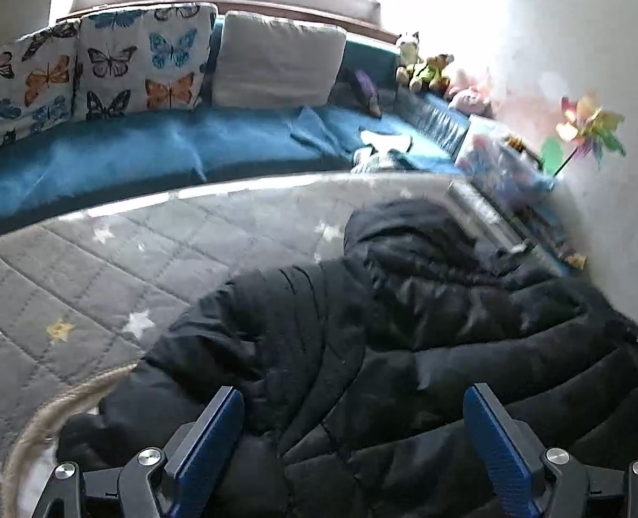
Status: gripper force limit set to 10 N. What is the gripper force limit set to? The gripper force limit is set to 10 N.
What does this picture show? A robot gripper is over a black puffer jacket lying on a grey quilted surface with stars, with a blue couch, butterfly pillows and soft toys behind it.
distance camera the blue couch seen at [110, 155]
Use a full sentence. The estimated depth of the blue couch seen at [110, 155] from the camera is 107 cm.
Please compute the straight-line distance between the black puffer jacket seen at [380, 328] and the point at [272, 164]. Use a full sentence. The black puffer jacket seen at [380, 328] and the point at [272, 164] are 111 cm apart.
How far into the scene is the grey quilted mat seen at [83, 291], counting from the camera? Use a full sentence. From the lens, the grey quilted mat seen at [83, 291] is about 27 cm away.
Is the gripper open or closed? The gripper is open.
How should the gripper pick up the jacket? Pinch a fold of fabric gently
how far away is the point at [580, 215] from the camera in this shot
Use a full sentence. The z-distance from the camera to the point at [580, 215] is 101 cm.
